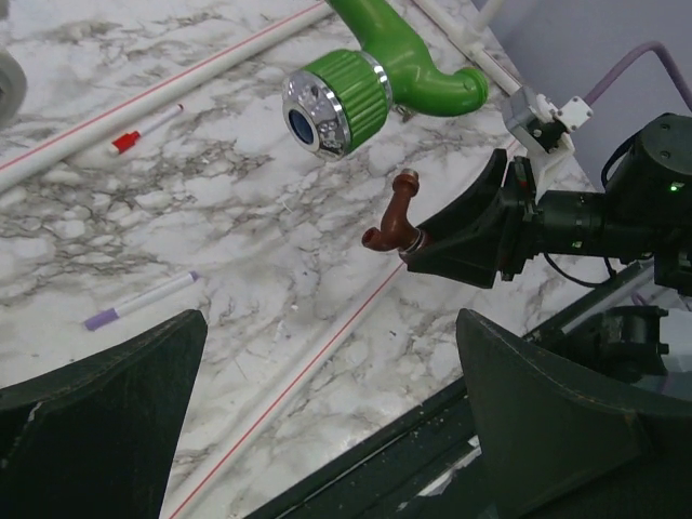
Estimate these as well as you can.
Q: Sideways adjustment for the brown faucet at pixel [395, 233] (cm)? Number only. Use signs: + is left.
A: -4.9
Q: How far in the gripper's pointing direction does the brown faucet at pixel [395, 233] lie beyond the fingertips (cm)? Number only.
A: 19.3
